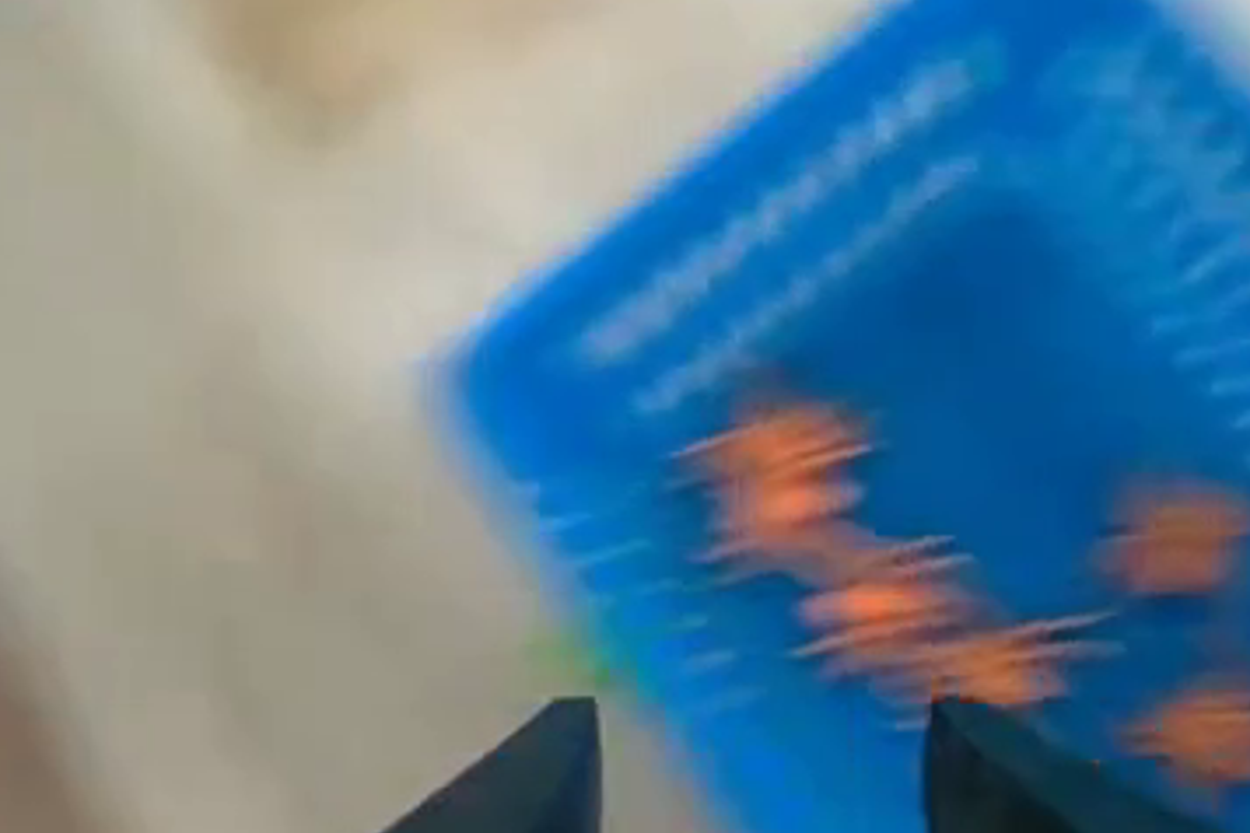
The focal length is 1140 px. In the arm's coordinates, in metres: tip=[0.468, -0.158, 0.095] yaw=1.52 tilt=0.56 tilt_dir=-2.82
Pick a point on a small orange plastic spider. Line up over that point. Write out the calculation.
Small orange plastic spider: pixel (880, 614)
Spot straight below the gripper: (848, 739)
Error right in the image ≈ 0.006 m
Error up in the image ≈ 0.021 m
Image right, in the arm's axes = (cos(yaw), sin(yaw)) = (cos(1.52), sin(1.52)) = (0.051, 0.999)
Image up, in the arm's axes = (-sin(yaw), cos(yaw)) = (-0.999, 0.051)
Move = error right · image right + error up · image up = 0.006 · (0.051, 0.999) + 0.021 · (-0.999, 0.051) = (-0.021, 0.007) m
Goal = tip + move = (0.468, -0.158) + (-0.021, 0.007) = (0.447, -0.151) m
Length of the move = √((-0.021)² + 0.007²) = 0.022 m
Lined up before moving (within 0.02 m)? 0.022 ≥ 0.02, so no
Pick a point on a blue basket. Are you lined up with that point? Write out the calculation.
Blue basket: pixel (1013, 236)
Spot straight below the gripper: (848, 739)
Error right in the image ≈ 0.032 m
Error up in the image ≈ 0.088 m
Image right, in the arm's axes = (cos(yaw), sin(yaw)) = (cos(1.52), sin(1.52)) = (0.051, 0.999)
Image up, in the arm's axes = (-sin(yaw), cos(yaw)) = (-0.999, 0.051)
Move = error right · image right + error up · image up = 0.032 · (0.051, 0.999) + 0.088 · (-0.999, 0.051) = (-0.086, 0.036) m
Goal = tip + move = (0.468, -0.158) + (-0.086, 0.036) = (0.382, -0.122) m
Length of the move = √((-0.086)² + 0.036²) = 0.093 m
Lined up (within 0.02 m)? 0.093 ≥ 0.02, so no
